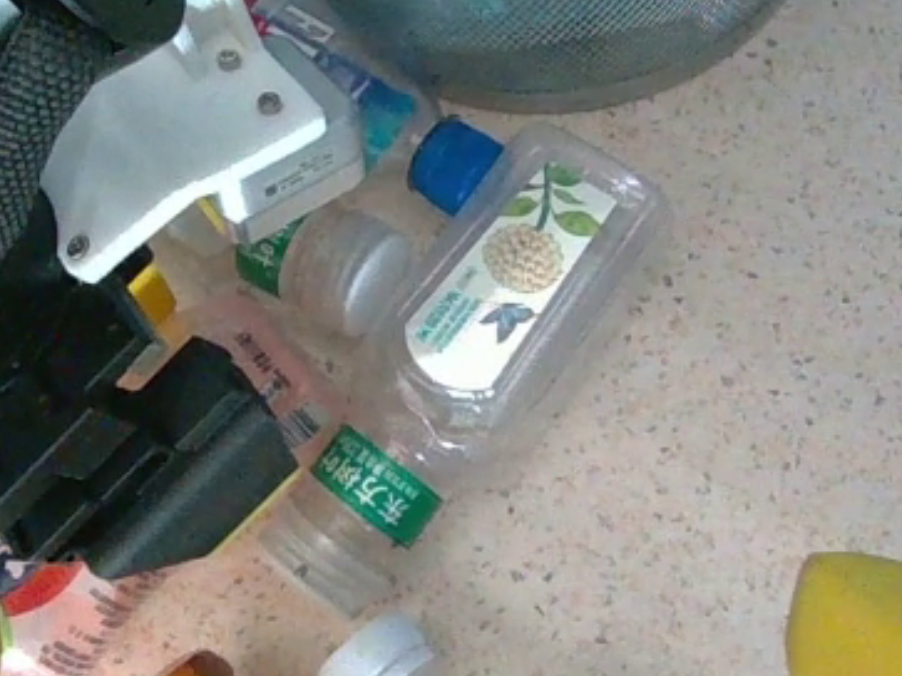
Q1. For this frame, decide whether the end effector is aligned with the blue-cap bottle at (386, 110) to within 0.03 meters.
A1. nope

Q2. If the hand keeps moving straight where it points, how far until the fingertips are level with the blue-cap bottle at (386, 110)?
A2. 0.278 meters

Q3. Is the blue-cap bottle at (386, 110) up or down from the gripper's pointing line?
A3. down

